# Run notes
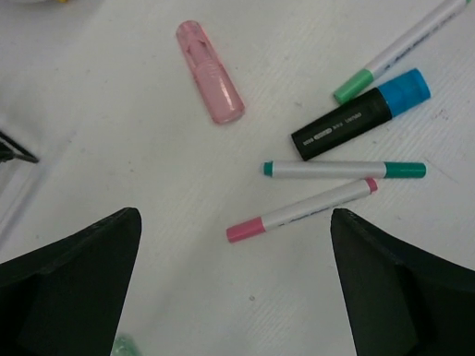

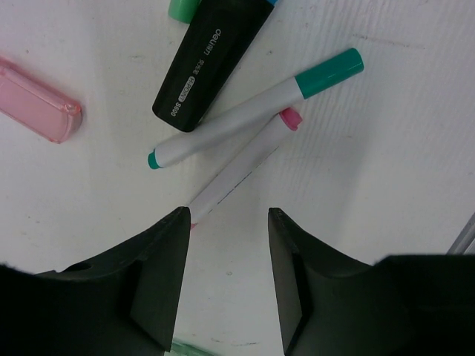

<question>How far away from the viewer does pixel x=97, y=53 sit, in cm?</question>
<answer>14.4 centimeters</answer>
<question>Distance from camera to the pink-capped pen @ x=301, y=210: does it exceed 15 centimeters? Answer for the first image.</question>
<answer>yes</answer>
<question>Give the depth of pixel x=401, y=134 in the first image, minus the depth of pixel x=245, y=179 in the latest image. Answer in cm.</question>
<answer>9.7 centimeters</answer>
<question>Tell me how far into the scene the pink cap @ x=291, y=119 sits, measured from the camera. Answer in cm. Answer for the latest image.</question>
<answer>14.9 centimeters</answer>
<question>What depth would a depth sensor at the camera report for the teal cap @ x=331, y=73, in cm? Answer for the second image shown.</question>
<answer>13.5 centimeters</answer>
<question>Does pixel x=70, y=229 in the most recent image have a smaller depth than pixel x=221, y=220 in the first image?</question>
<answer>yes</answer>
